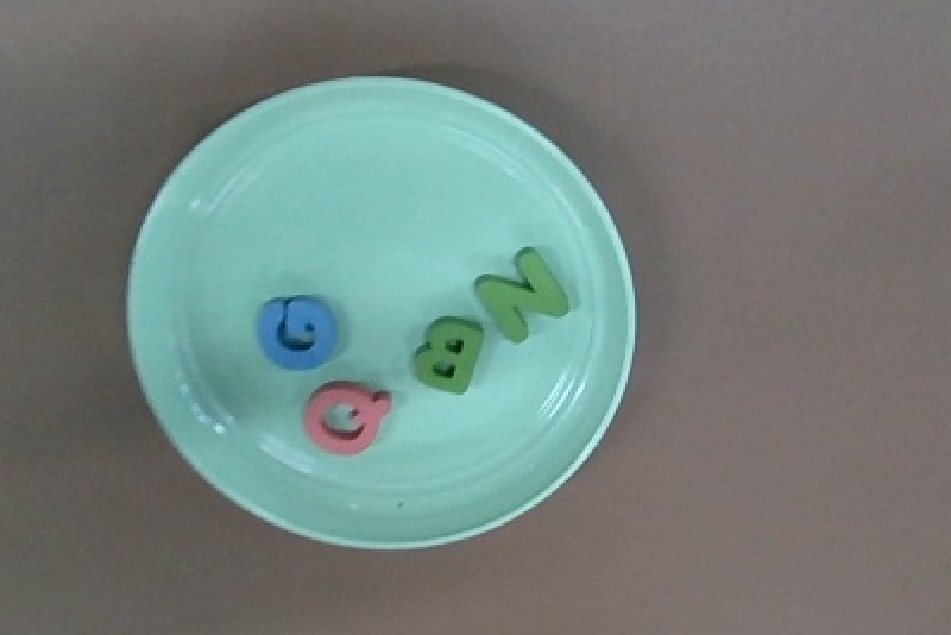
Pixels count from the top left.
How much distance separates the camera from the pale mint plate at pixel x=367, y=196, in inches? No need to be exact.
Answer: 14 in
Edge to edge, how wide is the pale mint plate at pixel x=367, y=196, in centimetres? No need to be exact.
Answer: 20 cm
